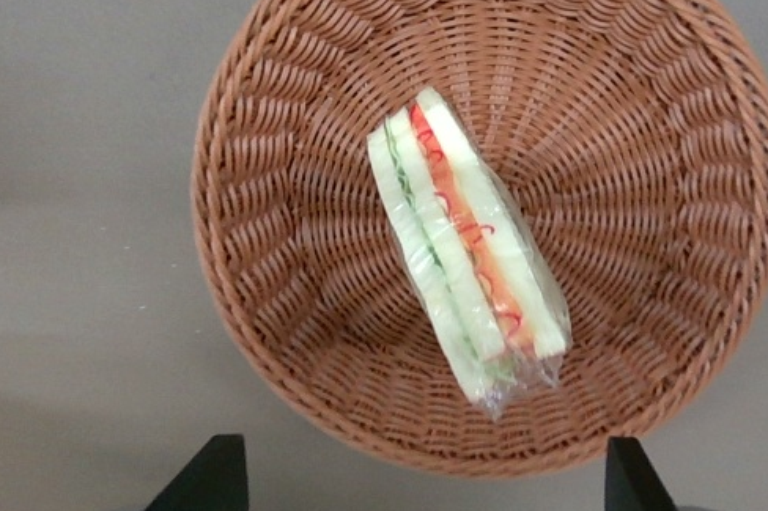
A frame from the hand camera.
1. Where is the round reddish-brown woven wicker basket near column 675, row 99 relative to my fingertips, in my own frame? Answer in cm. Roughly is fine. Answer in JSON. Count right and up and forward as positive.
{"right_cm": 12, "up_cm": 10, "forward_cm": 17}
